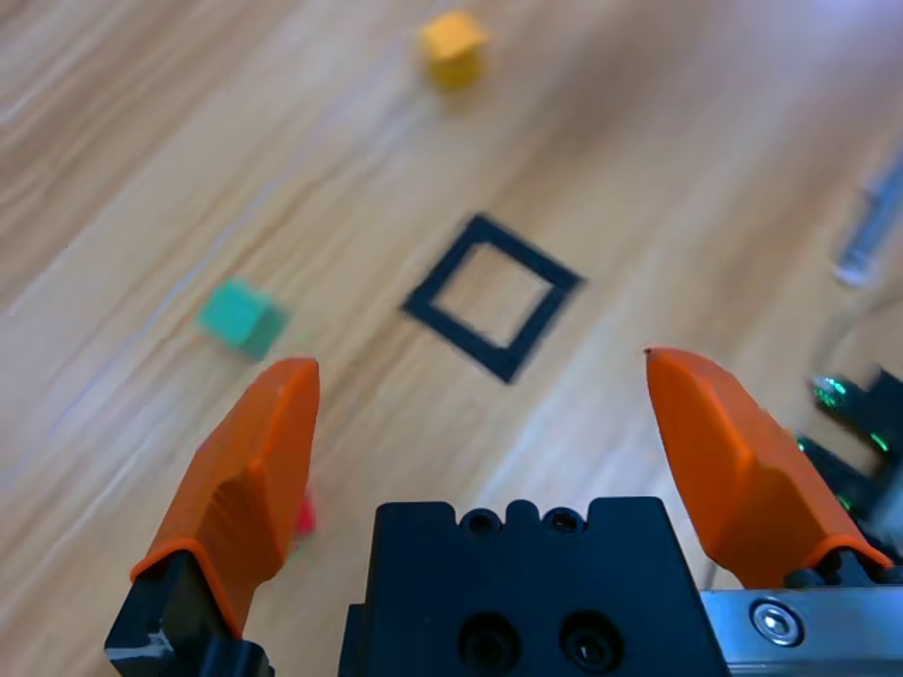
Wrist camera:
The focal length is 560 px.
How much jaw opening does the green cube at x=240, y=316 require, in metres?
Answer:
0.05 metres
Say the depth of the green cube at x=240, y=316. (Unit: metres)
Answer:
0.38 metres
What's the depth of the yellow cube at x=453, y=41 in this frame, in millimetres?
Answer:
439 millimetres
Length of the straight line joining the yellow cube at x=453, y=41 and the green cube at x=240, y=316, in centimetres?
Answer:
27 centimetres
